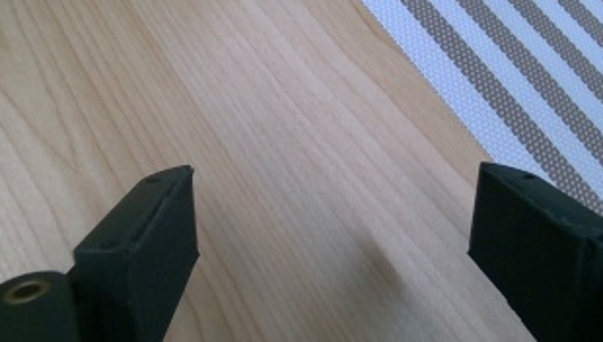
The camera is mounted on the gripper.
The placemat at x=570, y=53 lies at roughly 169 mm from the camera.
The spot at x=102, y=183 lies at roughly 113 mm from the camera.
The spot at x=6, y=300 lies at roughly 60 mm from the camera.
The spot at x=158, y=166 lies at roughly 118 mm from the camera.
